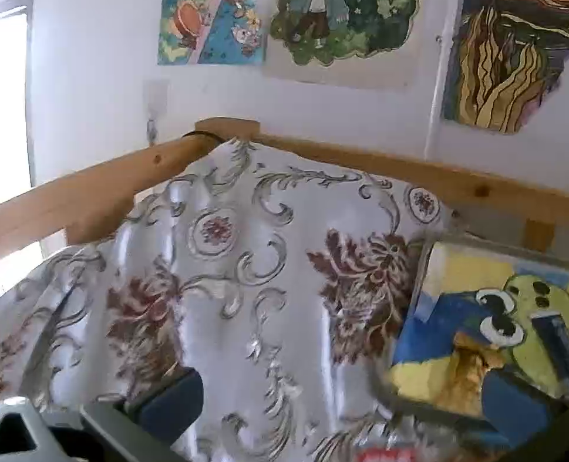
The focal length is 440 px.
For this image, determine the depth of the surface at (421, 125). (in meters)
0.663 m
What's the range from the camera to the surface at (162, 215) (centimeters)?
46.5 cm
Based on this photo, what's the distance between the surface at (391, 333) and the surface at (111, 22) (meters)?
0.852 m
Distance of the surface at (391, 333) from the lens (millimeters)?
445 mm
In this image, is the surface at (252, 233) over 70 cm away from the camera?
nope
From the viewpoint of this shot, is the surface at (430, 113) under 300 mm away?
nope
